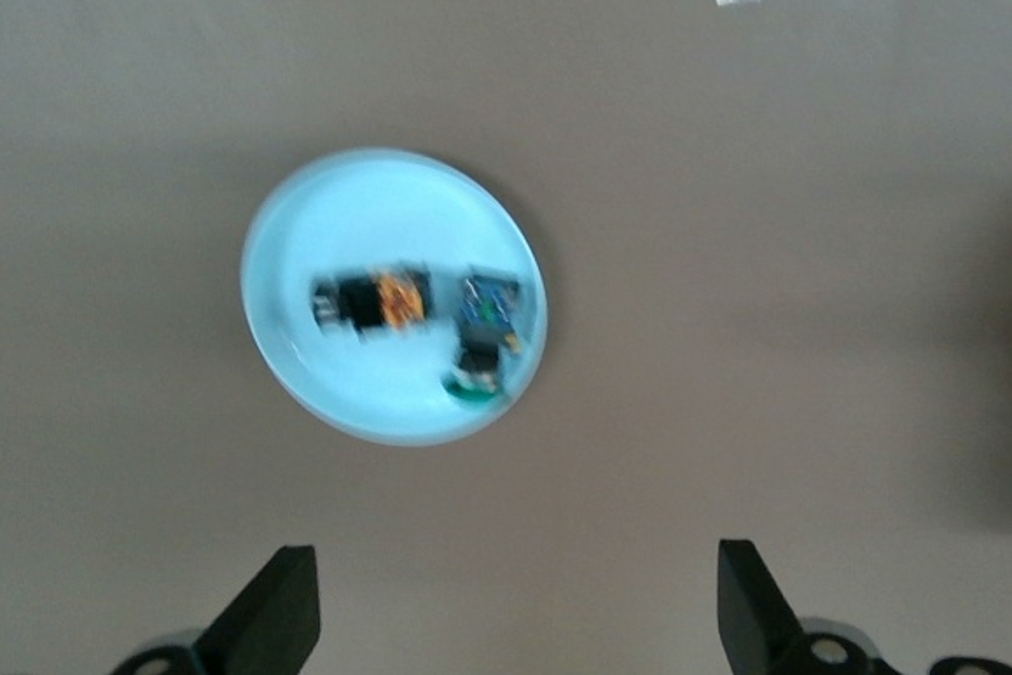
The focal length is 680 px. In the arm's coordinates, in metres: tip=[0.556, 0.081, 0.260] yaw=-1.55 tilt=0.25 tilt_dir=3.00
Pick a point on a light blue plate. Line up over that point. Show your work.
Light blue plate: at (355, 212)
Spot straight below the gripper: (564, 255)
Offset right in the picture ~ -0.126 m
Offset up in the picture ~ 0.030 m
Picture right, in the arm's axes = (cos(yaw), sin(yaw)) = (cos(-1.55), sin(-1.55)) = (0.021, -1.000)
Picture up, in the arm's axes = (-sin(yaw), cos(yaw)) = (1.000, 0.021)
Move = offset right * picture right + offset up * picture up = -0.126 * (0.021, -1.000) + 0.030 * (1.000, 0.021) = (0.027, 0.127) m
New position = tip + move = (0.556, 0.081) + (0.027, 0.127) = (0.583, 0.208) m
Length of the move = sqrt(0.027**2 + 0.127**2) = 0.130 m
Lined up before moving (within 0.02 m)? 0.130 >= 0.02, so no
